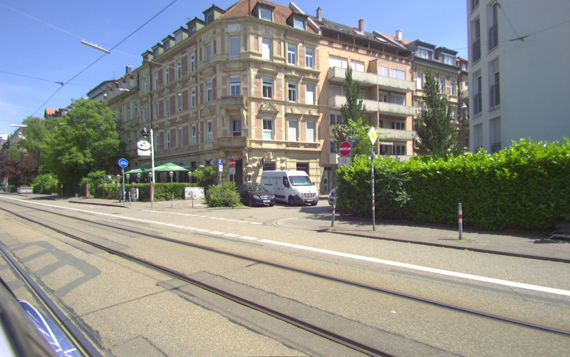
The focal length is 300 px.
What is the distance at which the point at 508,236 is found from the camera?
7.69m

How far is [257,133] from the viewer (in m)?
26.5

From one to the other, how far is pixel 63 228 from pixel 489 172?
14.1 m

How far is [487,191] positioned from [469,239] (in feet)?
7.04

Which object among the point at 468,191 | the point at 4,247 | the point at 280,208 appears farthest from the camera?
the point at 280,208

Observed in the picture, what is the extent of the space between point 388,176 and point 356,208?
178cm

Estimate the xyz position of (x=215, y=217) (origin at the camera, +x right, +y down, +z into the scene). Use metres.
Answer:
(-3.02, 1.80, 13.81)

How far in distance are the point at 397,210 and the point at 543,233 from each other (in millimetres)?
3704

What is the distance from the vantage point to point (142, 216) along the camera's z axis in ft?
48.0

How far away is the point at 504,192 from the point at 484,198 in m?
0.51

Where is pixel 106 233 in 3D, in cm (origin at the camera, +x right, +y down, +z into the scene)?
(-545, 172, 927)

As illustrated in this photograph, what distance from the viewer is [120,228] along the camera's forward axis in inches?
408

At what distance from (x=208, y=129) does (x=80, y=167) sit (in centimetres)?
1706

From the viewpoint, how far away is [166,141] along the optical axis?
33746mm

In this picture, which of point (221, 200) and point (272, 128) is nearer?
point (221, 200)

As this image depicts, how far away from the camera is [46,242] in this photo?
309 inches

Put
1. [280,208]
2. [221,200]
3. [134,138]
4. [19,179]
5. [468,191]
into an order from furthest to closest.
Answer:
[19,179] > [134,138] > [280,208] > [221,200] > [468,191]

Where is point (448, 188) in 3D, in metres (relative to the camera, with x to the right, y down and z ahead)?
(5.21, 0.33, 9.20)

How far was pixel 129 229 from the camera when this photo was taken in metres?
10.1

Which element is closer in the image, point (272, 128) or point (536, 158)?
point (536, 158)

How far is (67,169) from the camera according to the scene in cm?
3282

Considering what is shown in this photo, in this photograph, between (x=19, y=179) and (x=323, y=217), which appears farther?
(x=19, y=179)

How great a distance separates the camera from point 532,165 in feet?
26.0
